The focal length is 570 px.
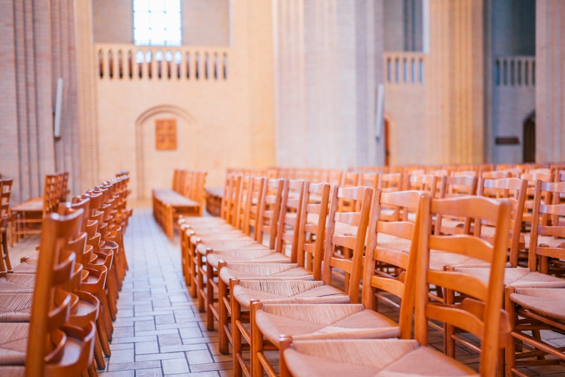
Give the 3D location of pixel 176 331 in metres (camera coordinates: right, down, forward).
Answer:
(-0.72, 0.98, 3.90)

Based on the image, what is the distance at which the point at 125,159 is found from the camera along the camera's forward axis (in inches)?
696

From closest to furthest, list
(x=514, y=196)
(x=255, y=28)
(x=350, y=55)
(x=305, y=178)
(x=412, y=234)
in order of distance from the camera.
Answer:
1. (x=412, y=234)
2. (x=514, y=196)
3. (x=305, y=178)
4. (x=350, y=55)
5. (x=255, y=28)

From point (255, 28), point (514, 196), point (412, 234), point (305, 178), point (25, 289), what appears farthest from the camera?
point (255, 28)

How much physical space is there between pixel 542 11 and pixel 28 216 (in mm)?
12450

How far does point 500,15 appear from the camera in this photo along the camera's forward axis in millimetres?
20717

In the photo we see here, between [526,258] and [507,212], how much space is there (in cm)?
322

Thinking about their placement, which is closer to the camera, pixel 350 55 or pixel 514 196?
pixel 514 196

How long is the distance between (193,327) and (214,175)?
14.6 metres

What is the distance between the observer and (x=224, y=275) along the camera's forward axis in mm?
3115

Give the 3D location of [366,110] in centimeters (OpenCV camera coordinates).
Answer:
(195, -182, 1322)

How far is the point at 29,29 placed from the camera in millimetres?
10187

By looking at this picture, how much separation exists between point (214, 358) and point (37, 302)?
206cm

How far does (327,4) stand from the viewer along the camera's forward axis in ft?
42.0

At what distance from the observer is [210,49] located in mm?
18145

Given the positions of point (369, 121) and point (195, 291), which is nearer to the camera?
point (195, 291)

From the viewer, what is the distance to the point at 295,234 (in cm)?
346

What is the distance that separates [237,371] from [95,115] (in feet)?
51.5

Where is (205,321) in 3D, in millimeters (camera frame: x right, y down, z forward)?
(-564, 973, 4171)

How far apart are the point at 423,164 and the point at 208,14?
924 centimetres

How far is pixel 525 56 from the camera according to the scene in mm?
19690

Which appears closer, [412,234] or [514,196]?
[412,234]

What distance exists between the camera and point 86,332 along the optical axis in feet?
5.74
